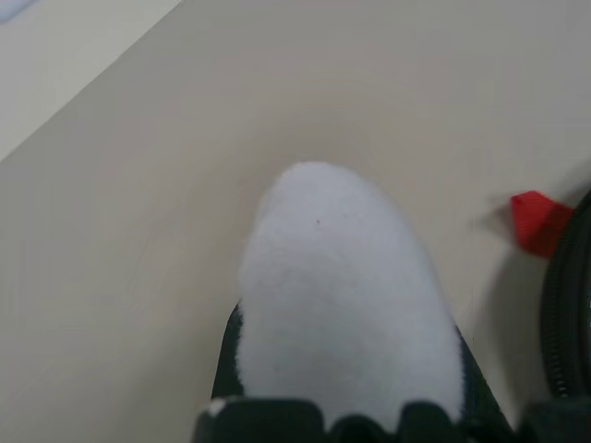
the white pompom charm seen at <344, 309> camera range: 12.3 cm
camera distance difference the spot at <324, 154> vs the spot at <563, 381>: 8.3 cm
farther item, the spot at <560, 235> vs the spot at <285, 377>: the spot at <560, 235>
the spot at <536, 304> observed depth: 13.2 cm
farther from camera (the spot at <532, 176> vs the spot at <521, 350>): the spot at <532, 176>
Euclidean the spot at <563, 381>–the white pompom charm seen at <344, 309>: 6.9 cm
measured distance the spot at <285, 377> to the spot at <536, 304>: 9.5 cm
